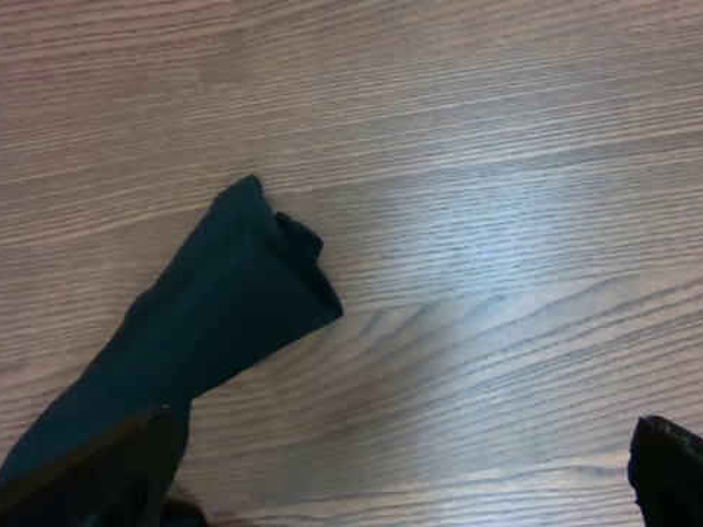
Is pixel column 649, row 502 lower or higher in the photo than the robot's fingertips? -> Lower
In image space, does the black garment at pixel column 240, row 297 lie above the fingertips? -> Yes
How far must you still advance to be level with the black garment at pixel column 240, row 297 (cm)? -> About 17.2 centimetres
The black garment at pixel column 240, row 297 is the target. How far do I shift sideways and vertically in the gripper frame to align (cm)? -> 9.7 centimetres to the left; 6.9 centimetres down
